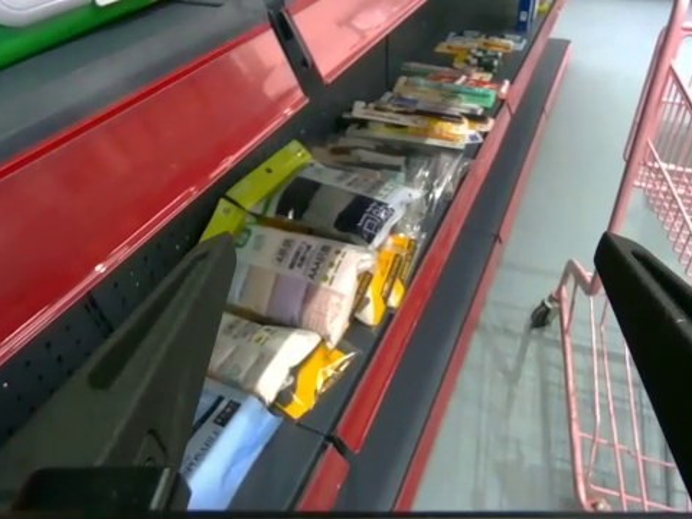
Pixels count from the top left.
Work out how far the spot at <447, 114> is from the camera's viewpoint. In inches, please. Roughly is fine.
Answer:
37 in
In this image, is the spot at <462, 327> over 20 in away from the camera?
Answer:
Yes
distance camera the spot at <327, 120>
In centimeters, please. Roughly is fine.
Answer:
91 cm
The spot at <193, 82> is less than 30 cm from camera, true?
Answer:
Yes
